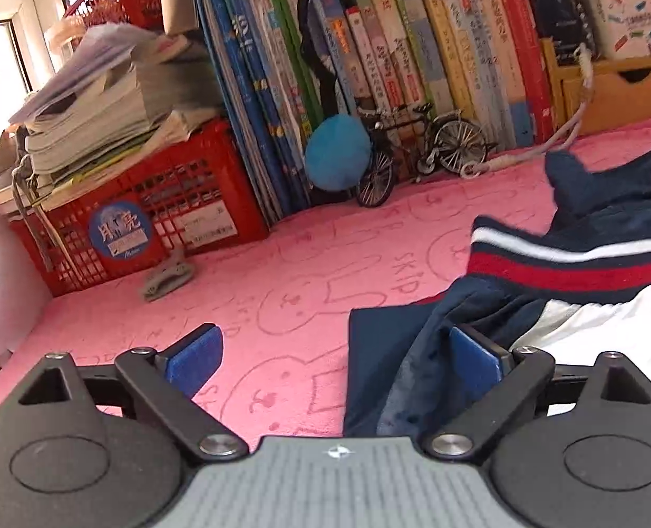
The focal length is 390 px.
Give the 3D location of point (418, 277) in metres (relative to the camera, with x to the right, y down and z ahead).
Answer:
(0.065, 0.010, 0.269)

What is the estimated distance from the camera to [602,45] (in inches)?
12.75

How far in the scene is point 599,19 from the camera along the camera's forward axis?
31.0 cm

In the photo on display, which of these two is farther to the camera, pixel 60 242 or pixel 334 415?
pixel 60 242

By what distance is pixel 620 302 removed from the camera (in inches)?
5.80

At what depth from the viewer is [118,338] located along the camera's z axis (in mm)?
329

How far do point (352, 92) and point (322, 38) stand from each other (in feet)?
0.219

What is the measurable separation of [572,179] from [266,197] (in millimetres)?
302

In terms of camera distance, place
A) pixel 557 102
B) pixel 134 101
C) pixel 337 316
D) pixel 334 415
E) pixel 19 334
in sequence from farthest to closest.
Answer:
pixel 19 334, pixel 557 102, pixel 134 101, pixel 337 316, pixel 334 415

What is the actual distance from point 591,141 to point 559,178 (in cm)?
21.2

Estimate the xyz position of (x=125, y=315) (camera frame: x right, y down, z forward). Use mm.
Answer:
(-206, 55, 366)

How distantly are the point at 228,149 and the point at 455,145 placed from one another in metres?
0.240

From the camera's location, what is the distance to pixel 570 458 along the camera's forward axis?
0.049 meters

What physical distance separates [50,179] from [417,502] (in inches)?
19.17

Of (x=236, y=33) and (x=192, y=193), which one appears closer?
(x=236, y=33)

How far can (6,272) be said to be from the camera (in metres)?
0.407

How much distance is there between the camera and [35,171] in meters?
0.363

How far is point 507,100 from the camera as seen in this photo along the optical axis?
0.387 meters

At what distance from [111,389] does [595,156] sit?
43.2cm

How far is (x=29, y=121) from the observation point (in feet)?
1.144

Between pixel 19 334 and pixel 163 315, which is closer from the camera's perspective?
pixel 163 315

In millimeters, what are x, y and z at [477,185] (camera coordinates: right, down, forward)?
(148, -75, 358)

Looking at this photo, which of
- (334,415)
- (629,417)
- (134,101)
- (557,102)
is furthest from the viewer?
(557,102)
